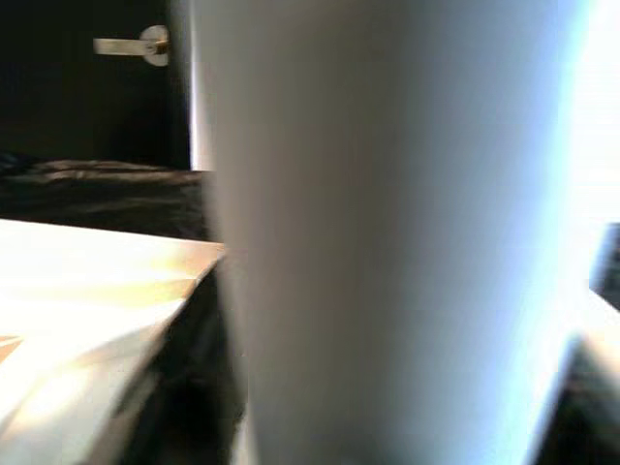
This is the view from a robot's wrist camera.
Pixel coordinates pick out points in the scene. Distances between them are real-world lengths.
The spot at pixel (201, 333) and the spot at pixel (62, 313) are 23 cm apart.
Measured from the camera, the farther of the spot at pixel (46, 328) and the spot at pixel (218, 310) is the spot at pixel (46, 328).
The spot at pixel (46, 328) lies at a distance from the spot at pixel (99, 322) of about 3 cm.
